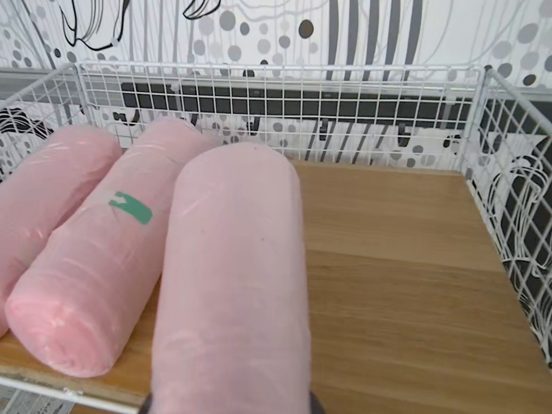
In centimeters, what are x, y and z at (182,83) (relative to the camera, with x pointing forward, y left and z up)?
(39.4, 10.1, 12.3)

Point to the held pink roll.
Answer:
(230,302)

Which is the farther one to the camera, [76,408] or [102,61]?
[102,61]

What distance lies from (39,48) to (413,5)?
420mm

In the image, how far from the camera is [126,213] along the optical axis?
170 millimetres

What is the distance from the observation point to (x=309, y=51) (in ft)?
1.291

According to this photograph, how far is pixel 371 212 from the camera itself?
10.09 inches

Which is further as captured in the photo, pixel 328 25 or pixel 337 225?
pixel 328 25

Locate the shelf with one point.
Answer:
(394, 247)

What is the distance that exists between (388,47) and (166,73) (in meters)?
0.239

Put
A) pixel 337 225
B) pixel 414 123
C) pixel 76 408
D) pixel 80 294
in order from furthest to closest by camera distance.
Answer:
1. pixel 414 123
2. pixel 76 408
3. pixel 337 225
4. pixel 80 294

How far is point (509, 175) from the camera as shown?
43.6 cm

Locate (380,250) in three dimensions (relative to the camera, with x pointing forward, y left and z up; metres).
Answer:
(0.229, -0.058, -0.023)

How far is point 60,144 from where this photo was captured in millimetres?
216

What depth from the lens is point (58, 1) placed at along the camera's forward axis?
15.57 inches

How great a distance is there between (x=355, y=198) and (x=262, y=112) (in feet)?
0.660

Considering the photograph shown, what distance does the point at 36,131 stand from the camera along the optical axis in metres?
0.506

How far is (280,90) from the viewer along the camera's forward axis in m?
0.402

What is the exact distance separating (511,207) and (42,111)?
58.9cm
